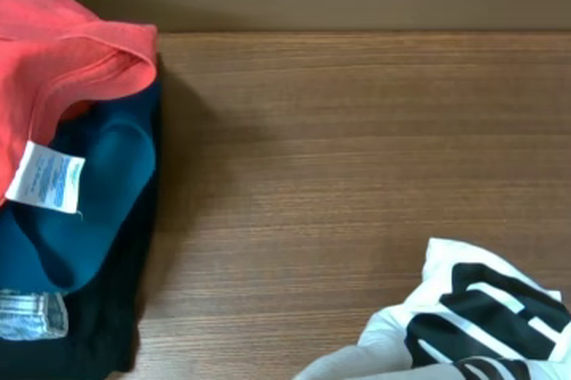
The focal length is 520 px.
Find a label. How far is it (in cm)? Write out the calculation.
Pixel: (45, 180)
Edges: (40, 205), (56, 152)
Span in the image = √((56 - 40)² + (205 - 152)²) = 55 px
Actual span ≈ 3.2 cm
Depth = focal length × actual span / span in the image = 520 × 3.2 / 55 = 30.3 cm
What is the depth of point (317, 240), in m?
0.40
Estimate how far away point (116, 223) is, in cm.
33.2
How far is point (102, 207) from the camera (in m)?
0.32
